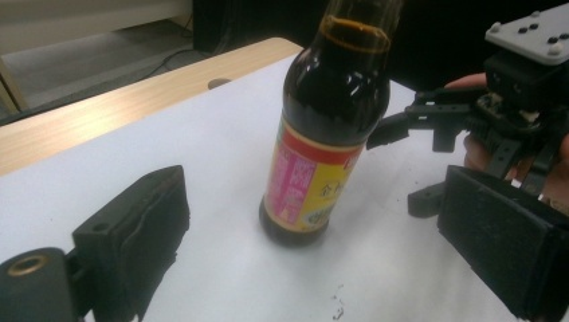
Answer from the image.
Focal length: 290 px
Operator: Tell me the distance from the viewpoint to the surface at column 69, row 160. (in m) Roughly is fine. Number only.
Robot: 0.29
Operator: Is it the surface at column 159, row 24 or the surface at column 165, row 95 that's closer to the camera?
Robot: surface at column 165, row 95
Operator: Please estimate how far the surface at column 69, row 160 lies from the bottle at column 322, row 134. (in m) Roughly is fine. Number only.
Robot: 0.27
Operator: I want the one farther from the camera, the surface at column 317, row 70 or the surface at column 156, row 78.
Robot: surface at column 156, row 78
